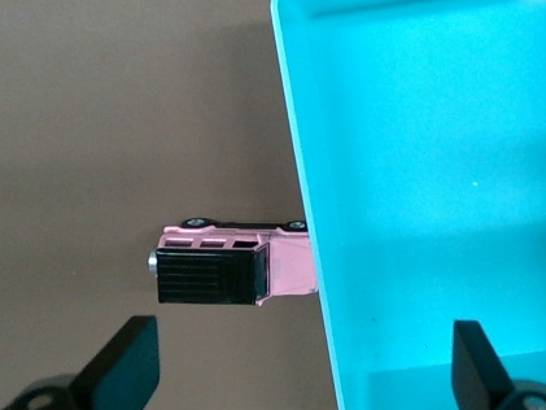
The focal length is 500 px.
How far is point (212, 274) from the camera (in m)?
0.36
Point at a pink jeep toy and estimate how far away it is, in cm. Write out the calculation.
Position in the image: (205, 261)
Edges: (232, 302), (233, 223)
Size in the image = √((233 - 232)² + (302 - 223)²) = 79 px
Actual size ≈ 6.1 cm
Distance from the camera = focal length · actual size / size in the image = 500 · 6.1 / 79 = 38.6 cm
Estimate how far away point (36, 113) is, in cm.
38.3
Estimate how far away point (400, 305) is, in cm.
41.2
